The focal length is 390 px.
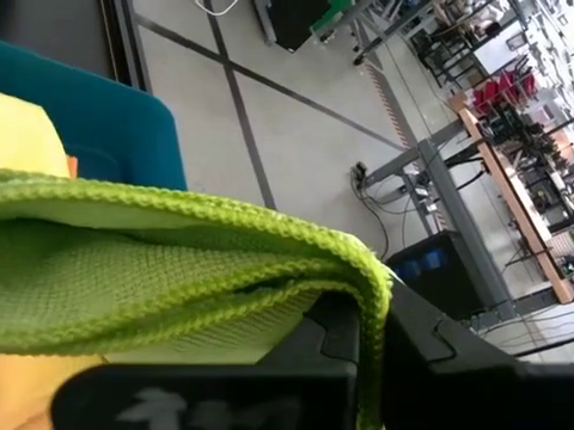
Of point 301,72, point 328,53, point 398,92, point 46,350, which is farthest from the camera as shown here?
point 398,92

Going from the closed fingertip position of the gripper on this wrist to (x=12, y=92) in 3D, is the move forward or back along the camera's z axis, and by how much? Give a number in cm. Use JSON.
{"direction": "forward", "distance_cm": 12.6}

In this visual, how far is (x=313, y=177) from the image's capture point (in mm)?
2244

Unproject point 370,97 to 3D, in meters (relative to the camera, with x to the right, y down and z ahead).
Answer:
(0.791, -1.112, 3.607)

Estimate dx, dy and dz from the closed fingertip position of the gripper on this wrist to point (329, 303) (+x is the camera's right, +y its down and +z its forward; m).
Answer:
(-0.012, -0.001, -0.027)

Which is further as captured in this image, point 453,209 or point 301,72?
point 301,72

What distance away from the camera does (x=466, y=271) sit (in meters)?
2.090

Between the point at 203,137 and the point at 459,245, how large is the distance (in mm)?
1511

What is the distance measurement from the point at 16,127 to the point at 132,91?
79mm

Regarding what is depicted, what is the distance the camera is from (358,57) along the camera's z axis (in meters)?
3.738

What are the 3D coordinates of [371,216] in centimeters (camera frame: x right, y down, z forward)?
(56.2, 1.2, 252.5)

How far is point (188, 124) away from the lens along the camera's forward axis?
67.61 inches

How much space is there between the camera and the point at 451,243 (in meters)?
2.146

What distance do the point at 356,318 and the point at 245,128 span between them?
6.524 ft

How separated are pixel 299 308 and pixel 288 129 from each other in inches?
88.50

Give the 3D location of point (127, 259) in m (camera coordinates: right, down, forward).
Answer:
(-0.035, 0.010, 0.089)

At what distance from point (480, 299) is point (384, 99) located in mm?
2466

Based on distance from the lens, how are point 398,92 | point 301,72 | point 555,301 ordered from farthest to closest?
point 398,92 > point 301,72 > point 555,301

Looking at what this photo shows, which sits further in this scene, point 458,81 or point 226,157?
point 458,81

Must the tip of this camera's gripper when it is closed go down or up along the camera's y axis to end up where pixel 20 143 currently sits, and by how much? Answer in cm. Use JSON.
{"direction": "up", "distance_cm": 5.4}

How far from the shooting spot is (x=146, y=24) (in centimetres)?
183.2

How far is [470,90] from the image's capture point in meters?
3.623

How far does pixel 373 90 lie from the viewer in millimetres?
3800

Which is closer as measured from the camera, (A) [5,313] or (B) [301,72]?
(A) [5,313]

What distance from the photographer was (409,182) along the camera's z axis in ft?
8.583

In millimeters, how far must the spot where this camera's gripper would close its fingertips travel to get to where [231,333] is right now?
38

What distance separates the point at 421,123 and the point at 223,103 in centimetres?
251.6
